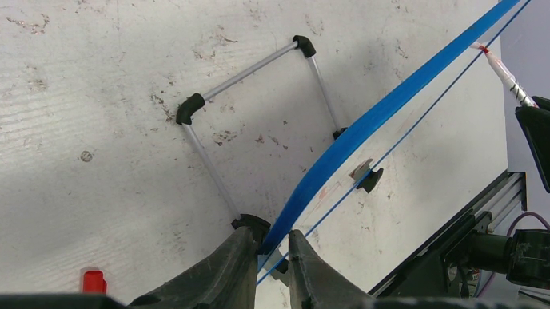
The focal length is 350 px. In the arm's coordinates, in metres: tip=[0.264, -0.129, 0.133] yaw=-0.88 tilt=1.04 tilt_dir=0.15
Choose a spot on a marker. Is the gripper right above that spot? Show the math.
Marker: pixel (506, 76)
Where the gripper would land: (158, 212)
Gap right in the picture ≈ 0.258 m
Gap up in the picture ≈ 0.115 m
Picture right, in the arm's axes = (cos(yaw), sin(yaw)) = (cos(-0.88), sin(-0.88)) = (0.637, -0.771)
Picture up, in the arm's axes = (-sin(yaw), cos(yaw)) = (0.771, 0.637)
Move = gap right · picture right + gap up · picture up = 0.258 · (0.637, -0.771) + 0.115 · (0.771, 0.637) = (0.253, -0.126) m
New position = tip + move = (0.264, -0.129) + (0.253, -0.126) = (0.517, -0.255) m
Length of the move = √(0.253² + (-0.126)²) = 0.283 m
Lined up (within 0.02 m)? 0.283 ≥ 0.02, so no
